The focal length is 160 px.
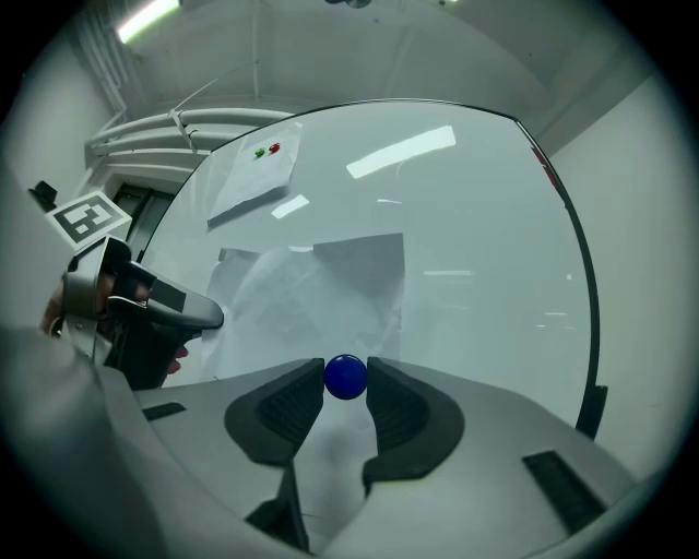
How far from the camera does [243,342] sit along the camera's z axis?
0.519 ft

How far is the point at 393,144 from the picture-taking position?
222 mm

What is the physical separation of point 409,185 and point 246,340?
26.4 cm

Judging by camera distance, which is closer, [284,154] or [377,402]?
[377,402]

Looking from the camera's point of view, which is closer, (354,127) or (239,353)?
(239,353)

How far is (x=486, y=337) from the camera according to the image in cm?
11.1

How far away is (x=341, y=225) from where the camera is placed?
7.19 inches

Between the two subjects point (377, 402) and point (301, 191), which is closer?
point (377, 402)

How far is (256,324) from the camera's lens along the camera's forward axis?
0.523ft

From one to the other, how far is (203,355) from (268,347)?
4.76 inches

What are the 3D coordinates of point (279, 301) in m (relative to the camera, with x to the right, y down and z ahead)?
(-0.072, 0.025, 0.159)

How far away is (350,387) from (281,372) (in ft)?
0.153

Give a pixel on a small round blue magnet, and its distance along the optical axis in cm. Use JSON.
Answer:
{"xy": [345, 378], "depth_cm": 9.8}

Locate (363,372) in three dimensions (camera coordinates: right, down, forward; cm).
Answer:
(0.9, 6.3, 9.9)

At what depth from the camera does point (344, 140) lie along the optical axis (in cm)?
25.5

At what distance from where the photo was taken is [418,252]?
0.495 ft

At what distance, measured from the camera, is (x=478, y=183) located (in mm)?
163

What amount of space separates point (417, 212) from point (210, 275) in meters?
0.303
